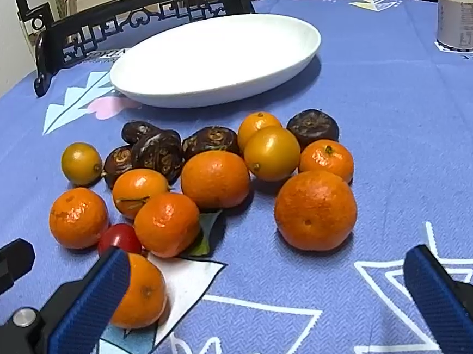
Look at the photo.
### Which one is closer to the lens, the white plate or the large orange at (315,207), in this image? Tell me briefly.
That would be the large orange.

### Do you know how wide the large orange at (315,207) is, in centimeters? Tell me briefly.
4.5 centimetres, roughly.

